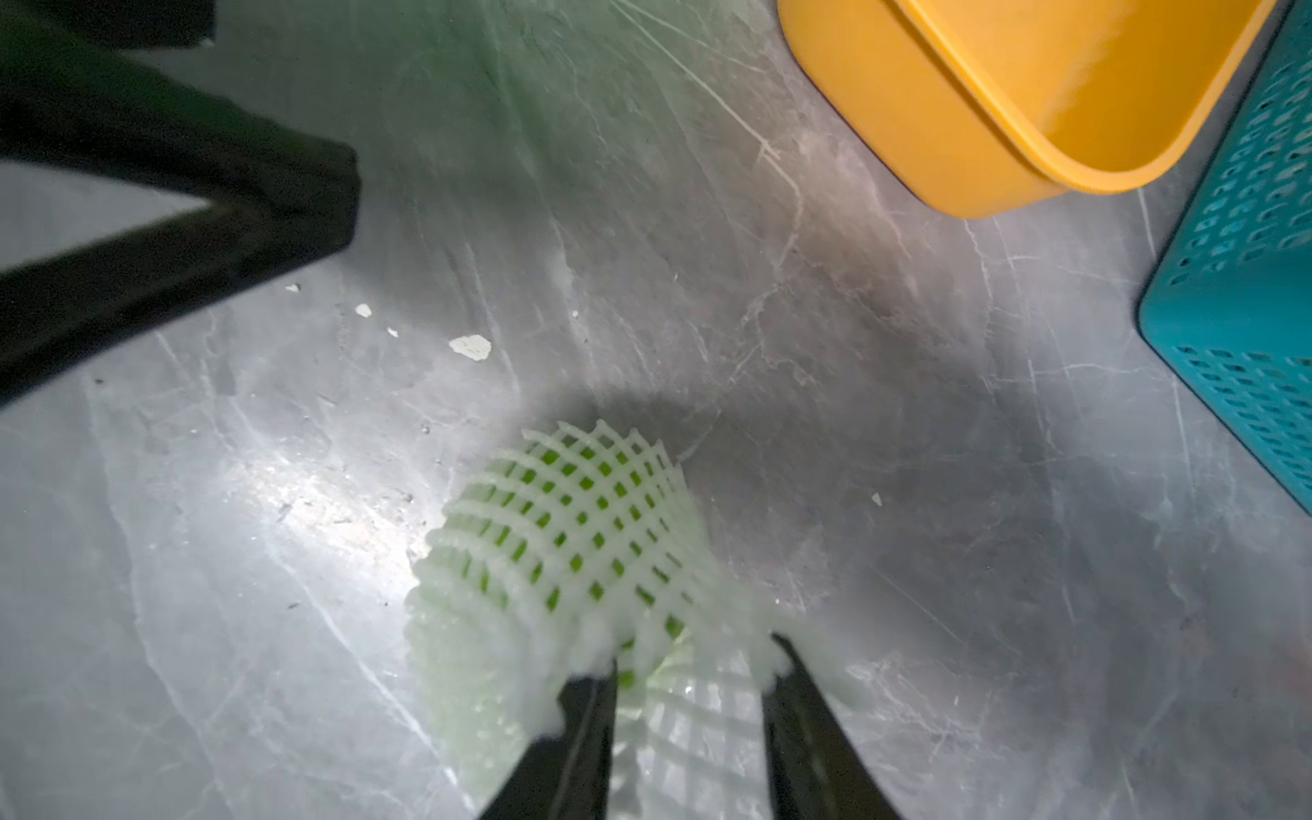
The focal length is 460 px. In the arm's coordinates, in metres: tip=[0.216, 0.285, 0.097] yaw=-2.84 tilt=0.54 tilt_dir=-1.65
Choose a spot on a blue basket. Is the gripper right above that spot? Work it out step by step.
Blue basket: pixel (1200, 292)
Spot straight below the gripper: (631, 545)
Offset right in the picture ~ 0.251 m
Offset up in the picture ~ 0.101 m
Picture right, in the arm's axes = (cos(yaw), sin(yaw)) = (cos(-2.84), sin(-2.84)) = (-0.955, -0.297)
Picture up, in the arm's axes = (-sin(yaw), cos(yaw)) = (0.297, -0.955)
Move = offset right * picture right + offset up * picture up = 0.251 * (-0.955, -0.297) + 0.101 * (0.297, -0.955) = (-0.210, -0.171) m
New position = tip + move = (0.216, 0.285) + (-0.210, -0.171) = (0.006, 0.114) m
Distance to move = sqrt((-0.210)**2 + (-0.171)**2) = 0.271 m
Lined up (within 0.02 m)? 0.271 >= 0.02, so no
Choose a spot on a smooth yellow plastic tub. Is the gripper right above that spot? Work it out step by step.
Smooth yellow plastic tub: pixel (1000, 126)
Spot straight below the gripper: (631, 545)
Offset right in the picture ~ 0.105 m
Offset up in the picture ~ 0.131 m
Picture right, in the arm's axes = (cos(yaw), sin(yaw)) = (cos(-2.84), sin(-2.84)) = (-0.955, -0.297)
Picture up, in the arm's axes = (-sin(yaw), cos(yaw)) = (0.297, -0.955)
Move = offset right * picture right + offset up * picture up = 0.105 * (-0.955, -0.297) + 0.131 * (0.297, -0.955) = (-0.061, -0.156) m
New position = tip + move = (0.216, 0.285) + (-0.061, -0.156) = (0.155, 0.129) m
Distance to move = sqrt((-0.061)**2 + (-0.156)**2) = 0.168 m
Lined up (within 0.02 m)? 0.168 >= 0.02, so no
